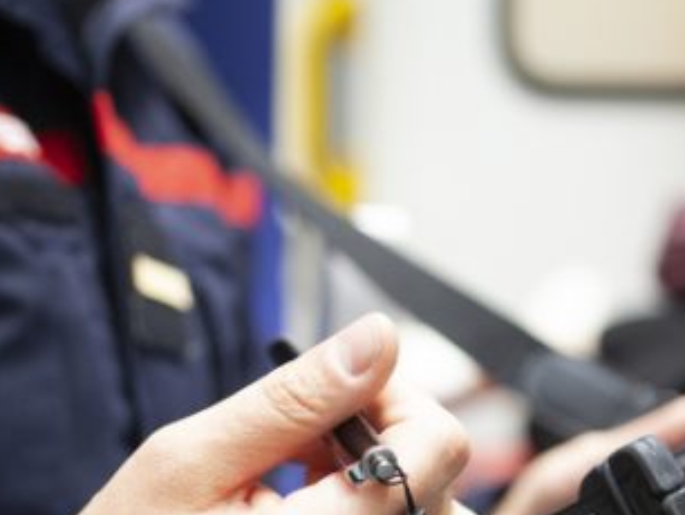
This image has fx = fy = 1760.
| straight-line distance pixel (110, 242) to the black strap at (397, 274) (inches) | 4.9 |
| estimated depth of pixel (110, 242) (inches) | 28.5 |
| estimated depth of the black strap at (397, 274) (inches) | 29.9 |
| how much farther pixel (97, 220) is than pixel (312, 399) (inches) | 8.3 |
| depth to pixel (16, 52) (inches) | 28.2 |
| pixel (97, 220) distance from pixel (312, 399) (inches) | 9.6 |
